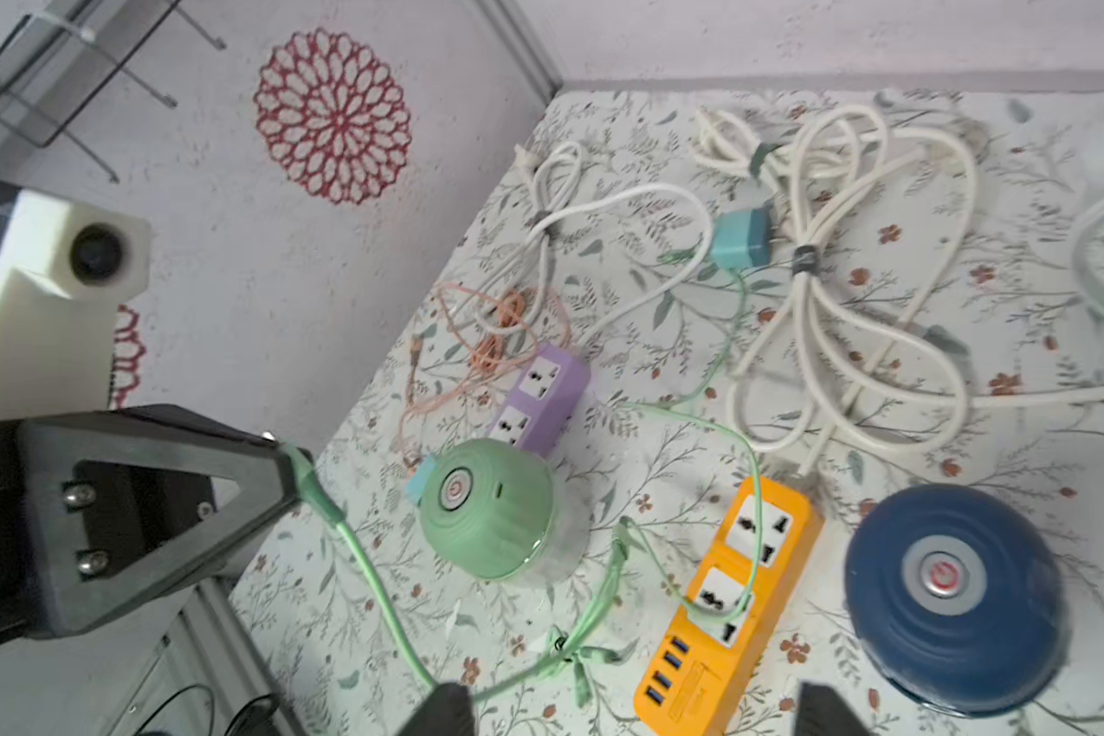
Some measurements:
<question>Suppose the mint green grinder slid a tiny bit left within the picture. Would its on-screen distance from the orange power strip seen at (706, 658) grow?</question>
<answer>yes</answer>
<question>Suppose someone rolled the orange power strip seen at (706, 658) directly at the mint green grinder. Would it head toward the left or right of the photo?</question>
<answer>left</answer>
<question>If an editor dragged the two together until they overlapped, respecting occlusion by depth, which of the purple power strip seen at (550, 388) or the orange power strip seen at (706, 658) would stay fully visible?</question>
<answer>the orange power strip</answer>
